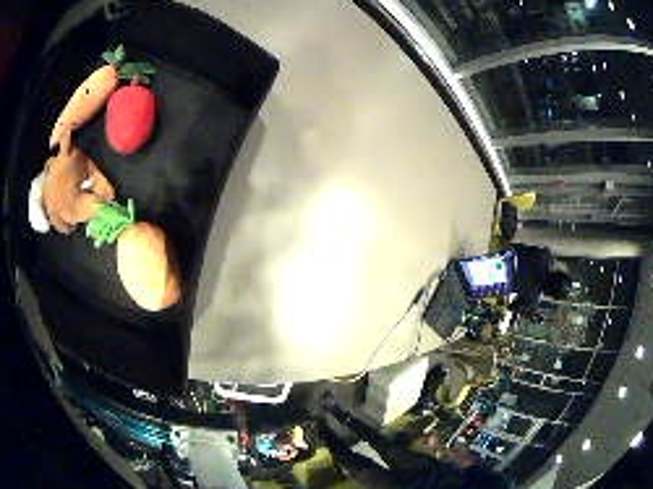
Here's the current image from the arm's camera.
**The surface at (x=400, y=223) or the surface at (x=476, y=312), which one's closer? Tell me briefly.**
The surface at (x=400, y=223) is nearer the lens.

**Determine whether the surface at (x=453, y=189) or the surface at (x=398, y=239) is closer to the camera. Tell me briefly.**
The surface at (x=398, y=239), I think.

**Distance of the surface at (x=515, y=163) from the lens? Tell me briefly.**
Roughly 2.374 m from the viewpoint.

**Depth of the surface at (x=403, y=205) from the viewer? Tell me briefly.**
Around 0.486 m.

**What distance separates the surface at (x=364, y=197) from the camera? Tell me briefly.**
Roughly 0.418 m.

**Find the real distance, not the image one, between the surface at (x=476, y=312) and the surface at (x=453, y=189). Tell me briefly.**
About 0.675 m apart.

